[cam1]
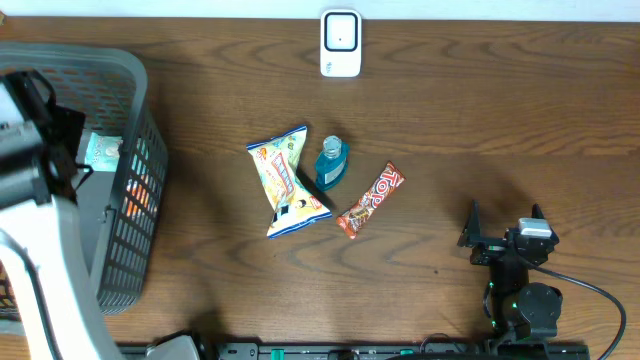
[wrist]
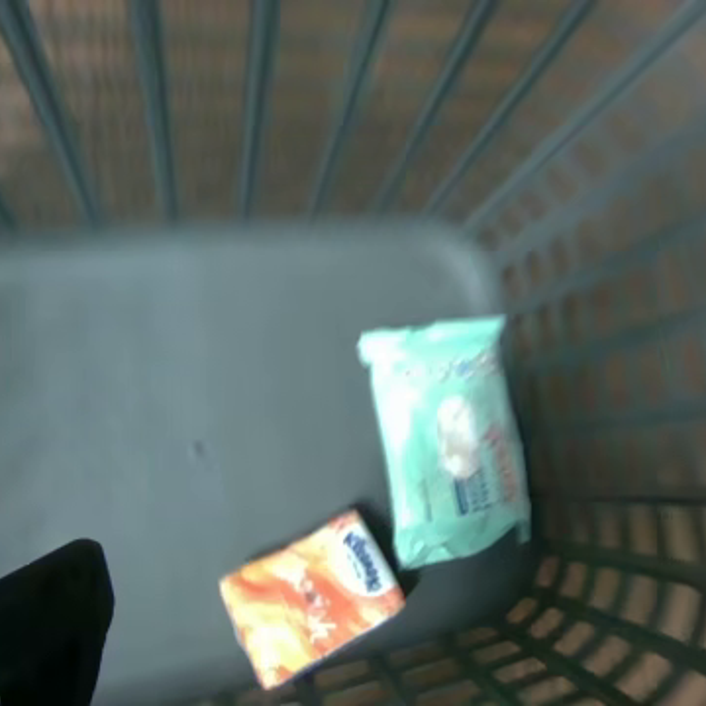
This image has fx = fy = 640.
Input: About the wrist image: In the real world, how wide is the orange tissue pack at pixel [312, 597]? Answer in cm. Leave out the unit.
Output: 5.7
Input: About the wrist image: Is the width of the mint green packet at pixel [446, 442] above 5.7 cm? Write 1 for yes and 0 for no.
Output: 1
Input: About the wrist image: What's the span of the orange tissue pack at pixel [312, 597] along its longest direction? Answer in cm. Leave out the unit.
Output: 8.0
